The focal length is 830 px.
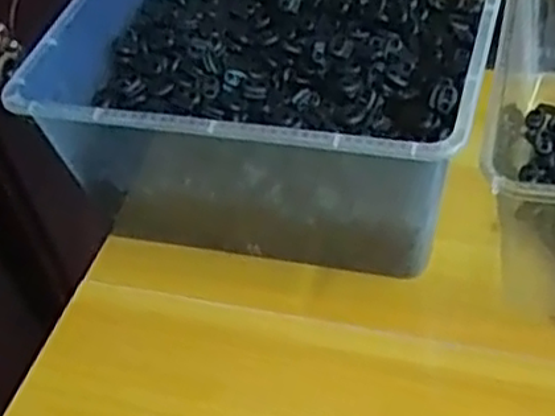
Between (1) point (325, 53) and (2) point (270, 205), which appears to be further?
(1) point (325, 53)

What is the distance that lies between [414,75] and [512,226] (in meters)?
0.133

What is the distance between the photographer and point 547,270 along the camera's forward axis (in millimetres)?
565

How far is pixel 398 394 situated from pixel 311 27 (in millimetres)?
320

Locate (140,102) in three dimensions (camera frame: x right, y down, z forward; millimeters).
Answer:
(-102, -79, 635)

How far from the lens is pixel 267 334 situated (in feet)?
1.864

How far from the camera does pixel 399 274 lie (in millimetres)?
573

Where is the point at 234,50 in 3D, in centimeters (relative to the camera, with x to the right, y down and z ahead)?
(-3.4, -12.4, 66.7)

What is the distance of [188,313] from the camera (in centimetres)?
58.5

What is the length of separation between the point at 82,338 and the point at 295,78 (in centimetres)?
25.2

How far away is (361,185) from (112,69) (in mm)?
236

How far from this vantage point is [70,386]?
21.58 inches

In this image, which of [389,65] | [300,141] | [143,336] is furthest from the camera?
[389,65]

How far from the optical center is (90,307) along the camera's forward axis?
58.7 centimetres

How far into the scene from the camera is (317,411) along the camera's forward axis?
0.517m

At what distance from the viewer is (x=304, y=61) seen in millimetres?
656

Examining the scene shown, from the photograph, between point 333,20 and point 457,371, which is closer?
point 457,371

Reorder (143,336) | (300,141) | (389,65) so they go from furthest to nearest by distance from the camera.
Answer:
(389,65) → (143,336) → (300,141)

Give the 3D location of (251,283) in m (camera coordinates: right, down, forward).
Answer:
(-0.019, 0.055, 0.608)

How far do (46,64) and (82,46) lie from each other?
0.150ft

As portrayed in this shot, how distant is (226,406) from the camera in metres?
0.529

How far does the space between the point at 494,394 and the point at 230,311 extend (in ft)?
0.627

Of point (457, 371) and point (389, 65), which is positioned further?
point (389, 65)
